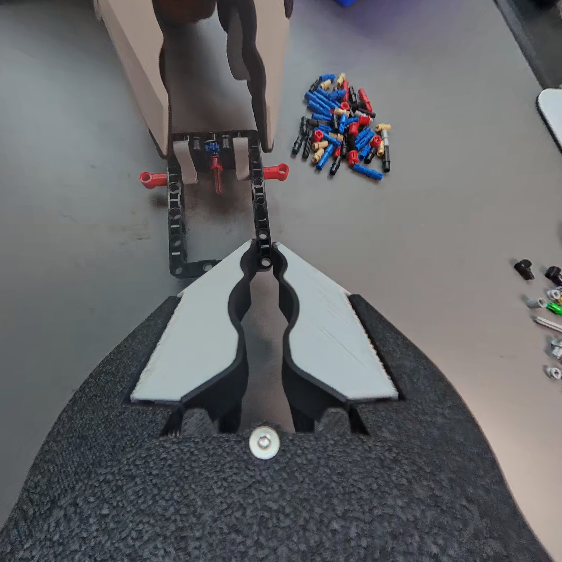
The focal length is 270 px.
Operator: The small blue gear @ 212,148 — depth in inches? Tell me briefly.
Robot: The camera sees the small blue gear @ 212,148 at a depth of 5.9 inches.
Operator: Of pixel 230,183 and pixel 205,312, which one is farther from the camera? Tell me briefly.
Robot: Of the pair pixel 205,312 and pixel 230,183, the one farther out is pixel 230,183.
Operator: Depth check: which is nearer the camera, pixel 410,178 or pixel 198,389? Tell me briefly.
Robot: Between pixel 410,178 and pixel 198,389, the one closer to the camera is pixel 198,389.
